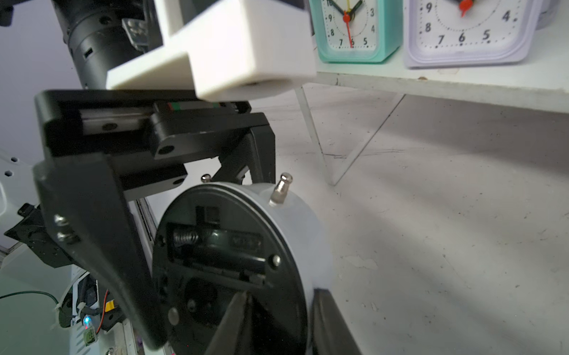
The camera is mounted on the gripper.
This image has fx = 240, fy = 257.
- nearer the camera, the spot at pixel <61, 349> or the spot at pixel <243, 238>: the spot at pixel <243, 238>
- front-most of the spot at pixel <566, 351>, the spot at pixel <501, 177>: the spot at pixel <566, 351>
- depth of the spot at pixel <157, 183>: 14.6 cm
